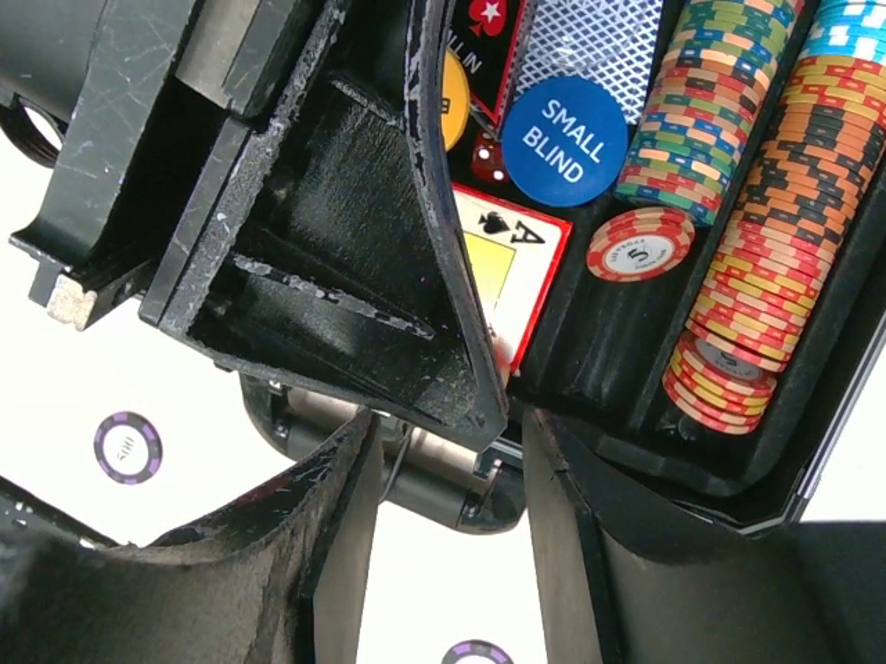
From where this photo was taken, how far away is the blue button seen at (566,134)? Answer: 9.0 in
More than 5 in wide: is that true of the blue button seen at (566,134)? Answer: No
